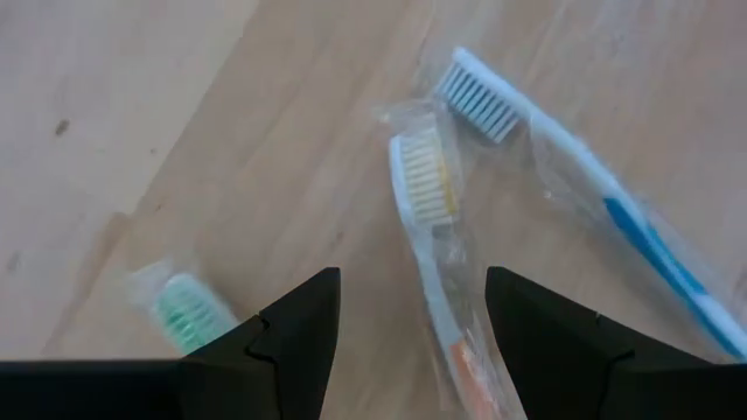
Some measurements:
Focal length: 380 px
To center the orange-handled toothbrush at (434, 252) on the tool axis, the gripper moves 0.8 cm to the right and 0.3 cm up.
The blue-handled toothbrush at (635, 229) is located 7.1 cm from the end effector's fingertips.
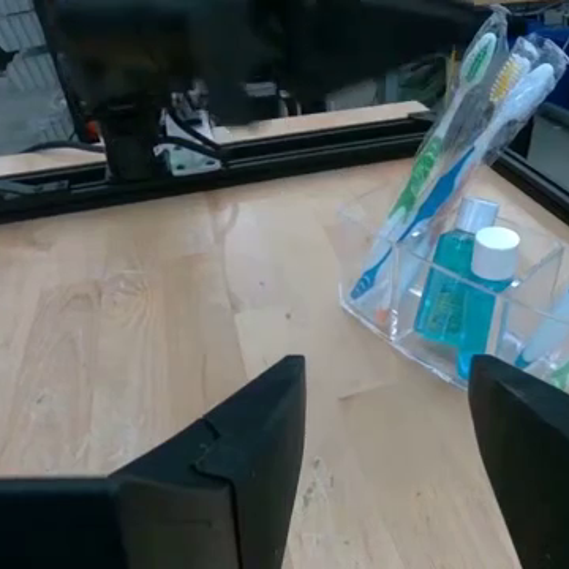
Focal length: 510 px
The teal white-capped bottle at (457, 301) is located 18.9 cm from the end effector's fingertips.
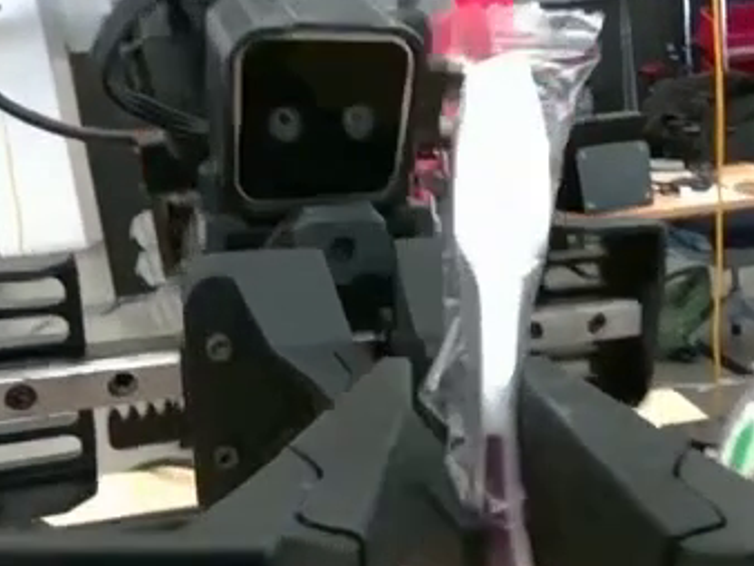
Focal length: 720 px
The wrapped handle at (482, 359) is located 0.9 cm from the end effector's fingertips.
